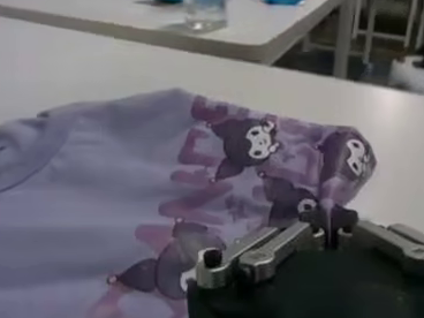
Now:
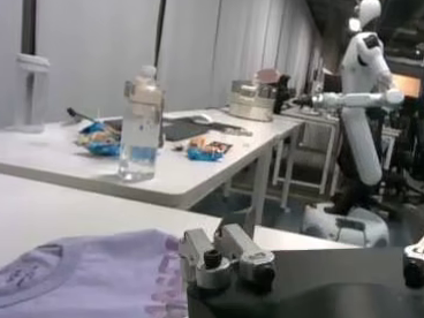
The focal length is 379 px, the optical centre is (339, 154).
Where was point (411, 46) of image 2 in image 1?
out of view
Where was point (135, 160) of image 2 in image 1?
[202, 7]
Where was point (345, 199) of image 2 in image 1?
out of view
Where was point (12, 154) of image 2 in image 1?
[67, 5]
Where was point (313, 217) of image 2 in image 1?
[401, 73]
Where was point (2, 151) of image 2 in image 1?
[58, 1]
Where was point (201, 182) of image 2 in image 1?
[284, 30]
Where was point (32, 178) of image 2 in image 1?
[92, 31]
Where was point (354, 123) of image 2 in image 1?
out of view
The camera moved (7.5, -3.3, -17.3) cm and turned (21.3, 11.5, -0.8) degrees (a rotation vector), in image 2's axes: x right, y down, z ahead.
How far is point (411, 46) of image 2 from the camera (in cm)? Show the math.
Match in image 1: out of view, so can't triangulate
Depth ≈ 637.6 cm
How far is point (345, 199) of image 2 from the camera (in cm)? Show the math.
Match in image 1: out of view, so can't triangulate
Depth ≈ 257.0 cm
